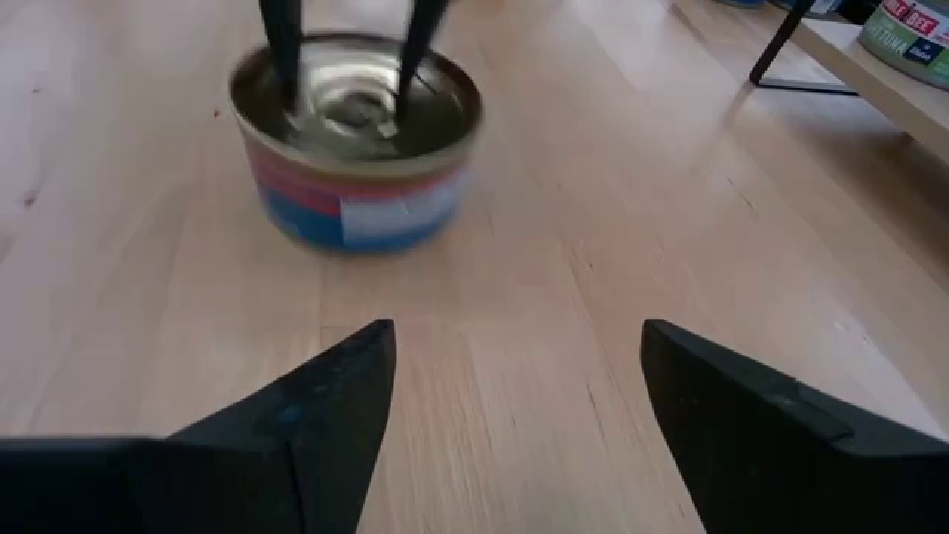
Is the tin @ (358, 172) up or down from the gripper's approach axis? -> Up.
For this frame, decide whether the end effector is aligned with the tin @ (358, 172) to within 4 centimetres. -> No.
